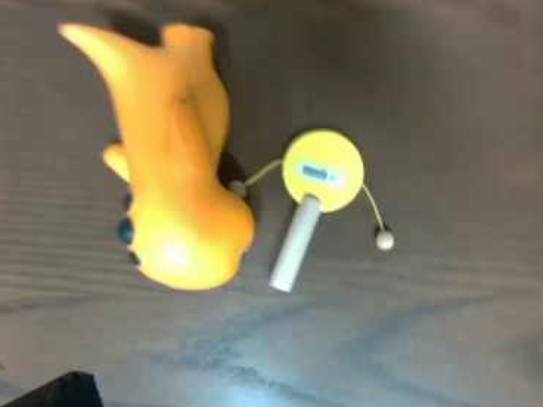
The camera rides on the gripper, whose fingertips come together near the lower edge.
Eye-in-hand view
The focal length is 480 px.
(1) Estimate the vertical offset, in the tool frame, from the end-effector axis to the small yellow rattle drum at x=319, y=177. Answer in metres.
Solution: 0.029 metres down.
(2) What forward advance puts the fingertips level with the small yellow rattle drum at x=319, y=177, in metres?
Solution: 0.208 metres.
